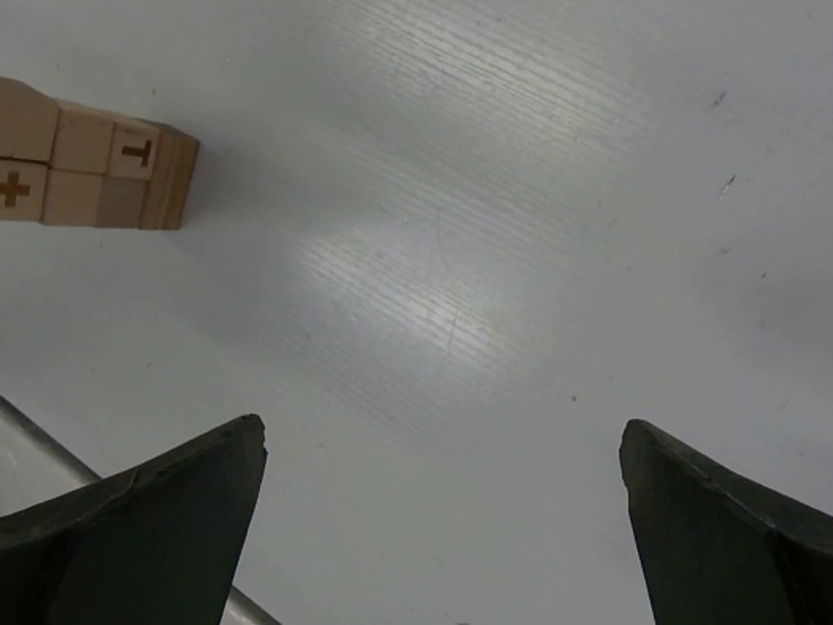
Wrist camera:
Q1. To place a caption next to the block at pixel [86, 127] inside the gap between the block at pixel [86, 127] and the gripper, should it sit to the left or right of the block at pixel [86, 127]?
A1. right

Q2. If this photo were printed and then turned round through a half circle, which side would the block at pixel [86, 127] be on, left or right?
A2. right

